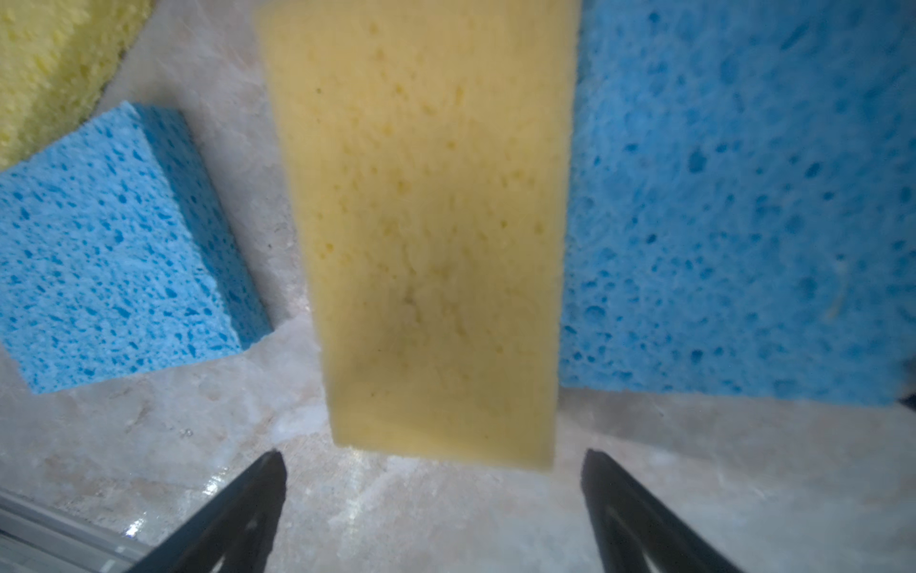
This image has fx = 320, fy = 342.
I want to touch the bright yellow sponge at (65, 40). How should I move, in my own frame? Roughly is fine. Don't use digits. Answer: left: eleven centimetres, up: eleven centimetres, forward: five centimetres
